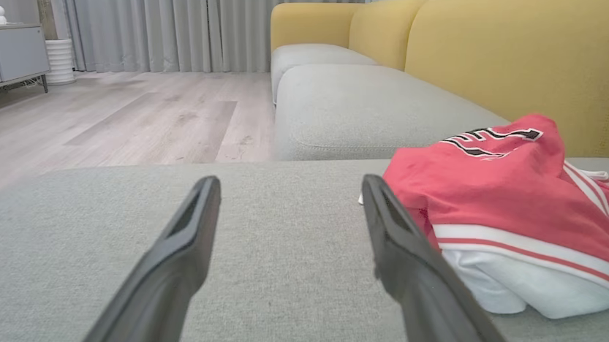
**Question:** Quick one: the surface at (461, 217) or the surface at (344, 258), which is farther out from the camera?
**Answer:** The surface at (344, 258) is further.

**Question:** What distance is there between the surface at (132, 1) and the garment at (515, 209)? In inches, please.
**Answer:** Roughly 158.0 in in a straight line.

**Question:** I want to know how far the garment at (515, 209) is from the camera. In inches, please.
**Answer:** Around 10.0 in.

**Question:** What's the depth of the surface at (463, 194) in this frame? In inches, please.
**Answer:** About 10.3 in from the camera.

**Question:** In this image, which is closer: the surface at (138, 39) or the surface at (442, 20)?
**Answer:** The surface at (442, 20), I think.

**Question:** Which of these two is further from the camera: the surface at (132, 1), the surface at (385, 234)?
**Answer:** The surface at (132, 1) sits farther back.

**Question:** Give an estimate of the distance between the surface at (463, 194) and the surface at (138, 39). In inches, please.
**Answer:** Somewhere around 156.4 in.

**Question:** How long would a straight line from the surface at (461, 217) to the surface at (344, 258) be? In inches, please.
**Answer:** The distance is about 3.8 in.

